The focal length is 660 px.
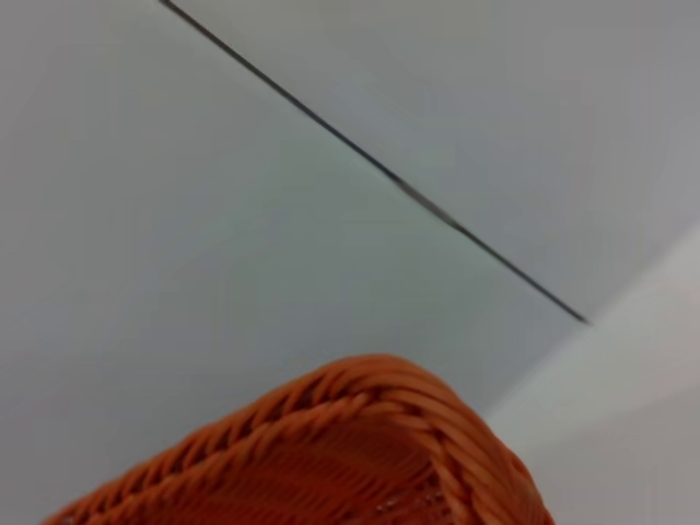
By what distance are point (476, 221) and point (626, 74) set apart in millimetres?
105

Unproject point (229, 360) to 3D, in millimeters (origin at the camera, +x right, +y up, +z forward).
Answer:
(-79, -59, 409)

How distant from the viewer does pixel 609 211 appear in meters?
0.379

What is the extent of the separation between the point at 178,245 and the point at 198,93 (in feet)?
0.282

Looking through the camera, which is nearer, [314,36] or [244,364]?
[314,36]

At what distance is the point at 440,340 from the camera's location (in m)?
0.417

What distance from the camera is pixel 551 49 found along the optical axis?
1.068 ft

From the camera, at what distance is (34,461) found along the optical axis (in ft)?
1.423

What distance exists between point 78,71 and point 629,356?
335 millimetres

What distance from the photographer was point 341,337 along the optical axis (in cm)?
40.9

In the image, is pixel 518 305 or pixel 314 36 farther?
pixel 518 305

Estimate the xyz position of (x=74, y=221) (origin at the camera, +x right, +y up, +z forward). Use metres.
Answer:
(-0.148, 0.022, 0.351)

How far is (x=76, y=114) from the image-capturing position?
0.322 meters

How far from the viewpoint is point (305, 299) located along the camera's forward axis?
0.390 m

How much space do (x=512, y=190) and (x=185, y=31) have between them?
188 millimetres

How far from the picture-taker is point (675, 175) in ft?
1.214

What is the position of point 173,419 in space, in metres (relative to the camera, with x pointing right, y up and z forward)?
(-0.119, -0.100, 0.429)

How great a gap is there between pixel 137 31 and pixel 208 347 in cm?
18.5

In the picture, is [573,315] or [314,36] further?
[573,315]

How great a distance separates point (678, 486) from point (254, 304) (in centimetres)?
25.6

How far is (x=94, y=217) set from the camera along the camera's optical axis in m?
0.351
